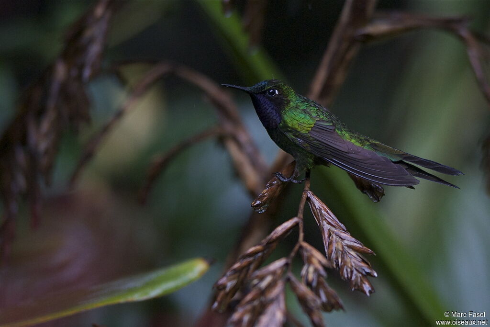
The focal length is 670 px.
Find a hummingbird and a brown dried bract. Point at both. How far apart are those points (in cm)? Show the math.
Hummingbird: at (333, 142), depth ≈ 29.7 cm
Brown dried bract: at (342, 247), depth ≈ 28.2 cm
Gap across the image ≈ 4.5 cm
Depth gap = 29.7 − 28.2 = 1.5 cm
Distance = √(gap across the image² + depth gap²) = √(4.5² + 1.5²) = 4.7 cm
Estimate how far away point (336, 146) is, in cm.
29.5
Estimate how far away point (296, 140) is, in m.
0.300
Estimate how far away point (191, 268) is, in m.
0.421
